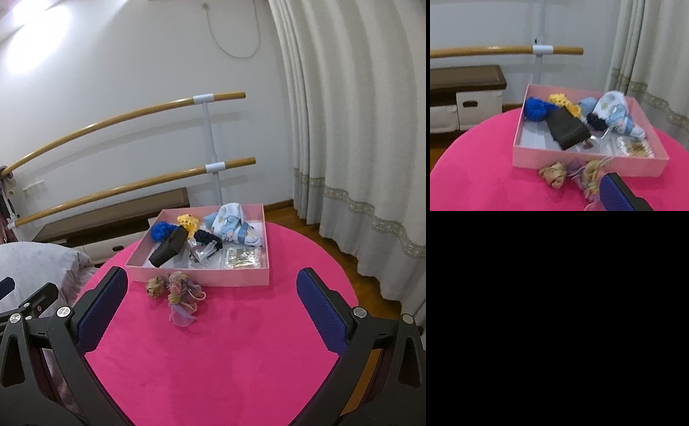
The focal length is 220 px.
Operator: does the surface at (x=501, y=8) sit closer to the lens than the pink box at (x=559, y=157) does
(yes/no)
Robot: No.
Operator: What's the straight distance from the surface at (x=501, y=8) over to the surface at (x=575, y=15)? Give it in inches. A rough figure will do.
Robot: Straight line: 22 inches.
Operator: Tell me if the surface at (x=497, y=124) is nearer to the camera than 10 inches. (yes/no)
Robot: No.
